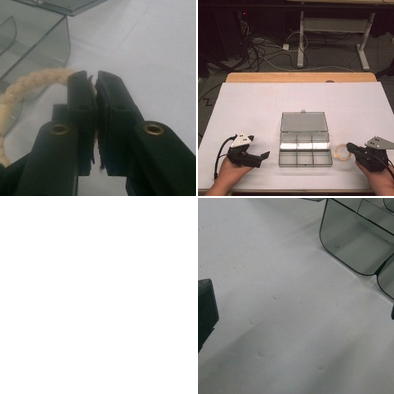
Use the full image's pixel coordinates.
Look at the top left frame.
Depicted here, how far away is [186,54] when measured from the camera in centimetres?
20.2

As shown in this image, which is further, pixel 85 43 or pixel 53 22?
pixel 85 43

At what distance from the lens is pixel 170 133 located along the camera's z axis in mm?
72

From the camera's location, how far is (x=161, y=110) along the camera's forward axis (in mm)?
171

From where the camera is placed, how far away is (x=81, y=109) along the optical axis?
8.1 centimetres

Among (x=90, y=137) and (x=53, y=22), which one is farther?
(x=53, y=22)

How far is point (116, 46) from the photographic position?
0.209 meters

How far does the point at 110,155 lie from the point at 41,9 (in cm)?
13.9

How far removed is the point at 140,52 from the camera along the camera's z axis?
0.671 feet

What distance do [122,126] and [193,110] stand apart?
109mm

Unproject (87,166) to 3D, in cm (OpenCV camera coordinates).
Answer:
(-0.4, 2.2, 7.9)

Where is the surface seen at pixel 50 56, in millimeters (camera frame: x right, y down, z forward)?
(-35, -30, 172)

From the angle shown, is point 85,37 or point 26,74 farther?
point 85,37

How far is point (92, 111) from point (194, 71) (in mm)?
137

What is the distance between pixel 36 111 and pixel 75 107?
0.098 metres

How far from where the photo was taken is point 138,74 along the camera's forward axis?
0.625ft

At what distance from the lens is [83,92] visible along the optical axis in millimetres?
89
